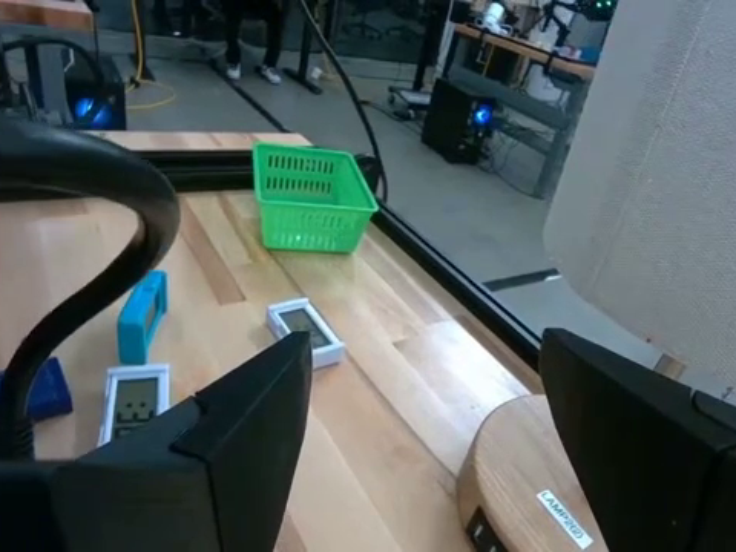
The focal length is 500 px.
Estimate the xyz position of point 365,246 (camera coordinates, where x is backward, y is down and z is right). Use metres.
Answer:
(-0.525, -0.031, -0.002)

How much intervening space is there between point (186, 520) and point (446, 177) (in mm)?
3247

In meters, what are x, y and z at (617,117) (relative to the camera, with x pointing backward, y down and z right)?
(-0.155, -0.051, 0.080)

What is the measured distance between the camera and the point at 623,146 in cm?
15.2

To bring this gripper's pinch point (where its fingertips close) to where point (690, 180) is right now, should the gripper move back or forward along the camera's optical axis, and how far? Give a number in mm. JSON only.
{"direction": "forward", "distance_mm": 28}

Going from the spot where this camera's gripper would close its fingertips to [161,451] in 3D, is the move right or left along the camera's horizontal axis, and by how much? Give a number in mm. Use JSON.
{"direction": "left", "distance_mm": 40}

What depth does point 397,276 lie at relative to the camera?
0.487 m

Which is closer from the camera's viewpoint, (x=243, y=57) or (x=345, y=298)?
(x=345, y=298)

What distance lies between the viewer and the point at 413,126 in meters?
3.987

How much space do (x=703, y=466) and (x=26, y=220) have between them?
1.706 ft

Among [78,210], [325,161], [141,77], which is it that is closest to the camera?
[78,210]

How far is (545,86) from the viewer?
11.289 feet

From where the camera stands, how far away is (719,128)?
12.8 cm

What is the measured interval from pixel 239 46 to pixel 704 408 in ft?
13.933

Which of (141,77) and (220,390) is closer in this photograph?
(220,390)

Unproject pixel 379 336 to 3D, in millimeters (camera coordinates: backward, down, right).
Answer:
(-403, 49, 10)

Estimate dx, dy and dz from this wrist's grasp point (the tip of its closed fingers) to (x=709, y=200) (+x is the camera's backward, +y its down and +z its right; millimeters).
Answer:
(-25, -39, 80)

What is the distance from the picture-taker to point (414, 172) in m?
3.132

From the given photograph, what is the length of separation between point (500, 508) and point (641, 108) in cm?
20.0

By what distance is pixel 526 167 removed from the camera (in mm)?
3354

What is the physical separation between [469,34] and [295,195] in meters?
3.303

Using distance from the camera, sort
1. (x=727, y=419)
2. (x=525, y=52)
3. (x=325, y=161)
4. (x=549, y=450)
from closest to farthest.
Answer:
(x=727, y=419) < (x=549, y=450) < (x=325, y=161) < (x=525, y=52)

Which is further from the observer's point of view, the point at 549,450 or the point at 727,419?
the point at 549,450

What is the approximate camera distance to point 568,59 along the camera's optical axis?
2992mm

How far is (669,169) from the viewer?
0.461 ft

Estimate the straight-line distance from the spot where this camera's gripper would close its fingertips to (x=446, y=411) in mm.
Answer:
254

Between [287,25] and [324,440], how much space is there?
464.1 cm
